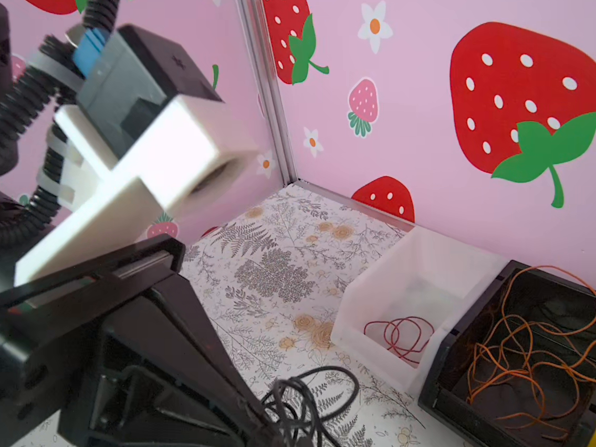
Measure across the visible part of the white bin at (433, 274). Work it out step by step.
True size: about 18.8 cm
Opposite edges: (366, 365), (450, 239)
Size in pixels = sqrt((450 - 366)^2 + (365 - 239)^2) = 151 px
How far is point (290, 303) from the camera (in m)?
0.537
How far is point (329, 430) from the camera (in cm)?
38.2
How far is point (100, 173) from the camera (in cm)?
10.6
